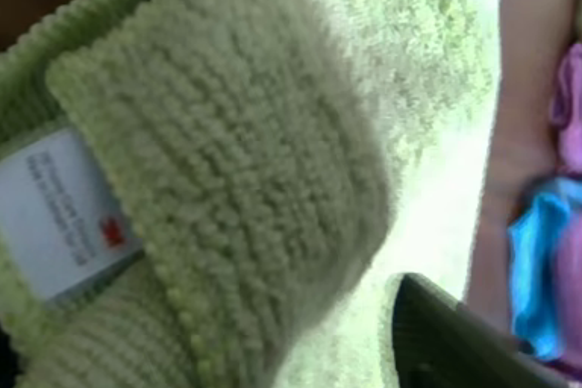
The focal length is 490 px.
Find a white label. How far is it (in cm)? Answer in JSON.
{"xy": [49, 199], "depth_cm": 6.5}
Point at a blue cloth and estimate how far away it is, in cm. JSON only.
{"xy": [564, 197], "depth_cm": 41.4}
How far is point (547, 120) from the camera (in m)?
0.414
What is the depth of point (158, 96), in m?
0.064
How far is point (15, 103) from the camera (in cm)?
7.6
